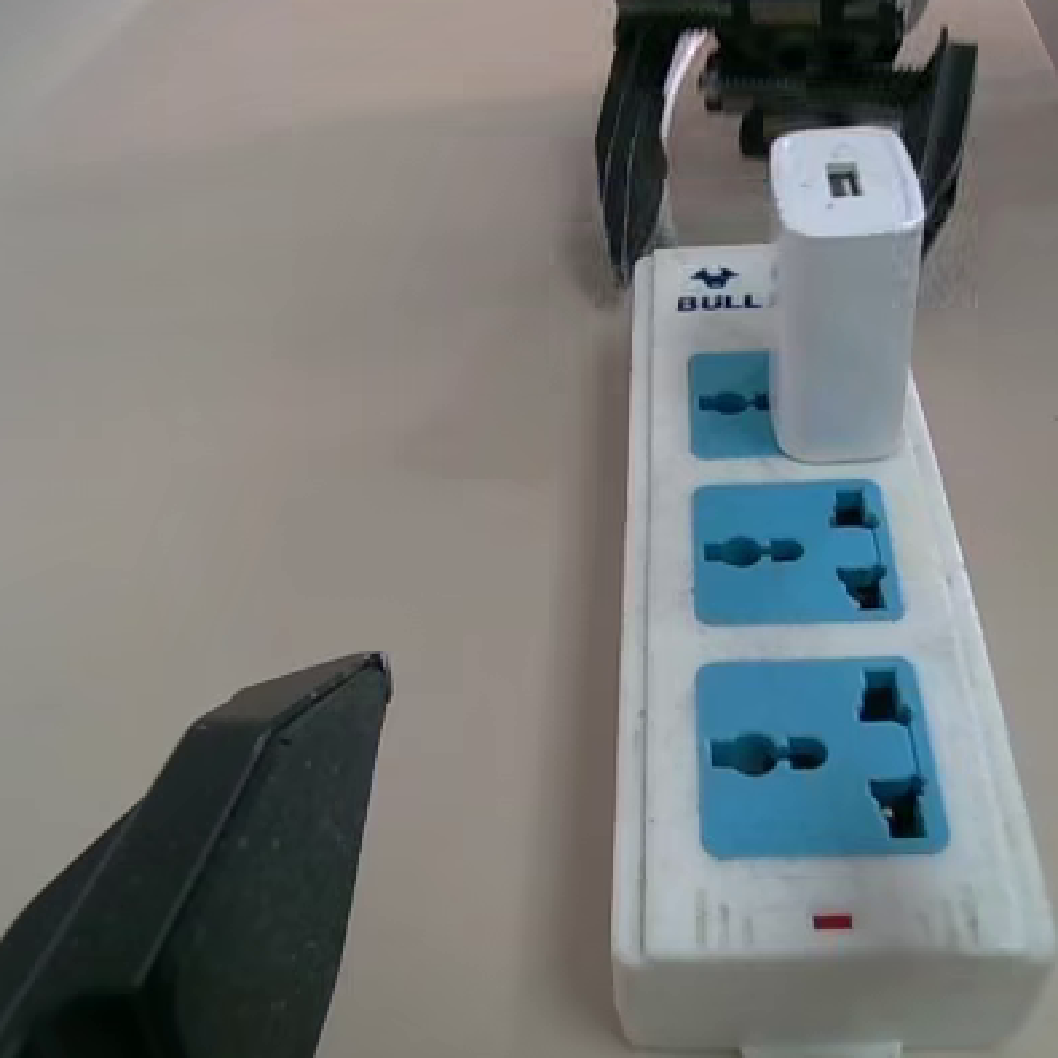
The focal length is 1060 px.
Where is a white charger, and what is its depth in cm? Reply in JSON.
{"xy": [842, 290], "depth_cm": 16.2}
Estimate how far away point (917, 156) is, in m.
0.251
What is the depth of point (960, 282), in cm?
29.2
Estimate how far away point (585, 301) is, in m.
0.296
